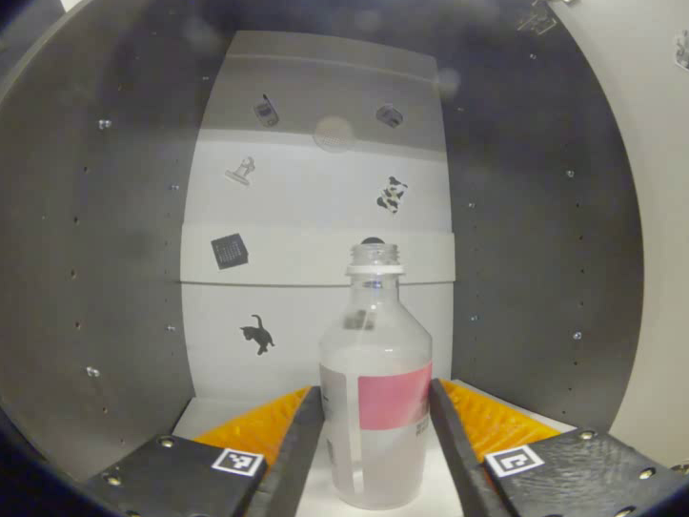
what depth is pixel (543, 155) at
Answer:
24.6cm
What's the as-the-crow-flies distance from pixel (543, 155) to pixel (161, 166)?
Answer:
38.3cm
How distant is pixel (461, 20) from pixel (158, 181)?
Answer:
49.0cm
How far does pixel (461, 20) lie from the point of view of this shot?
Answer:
30.5cm
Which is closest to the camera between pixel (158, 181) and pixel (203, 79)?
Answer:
pixel (158, 181)
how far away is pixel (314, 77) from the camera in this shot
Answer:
39.8cm
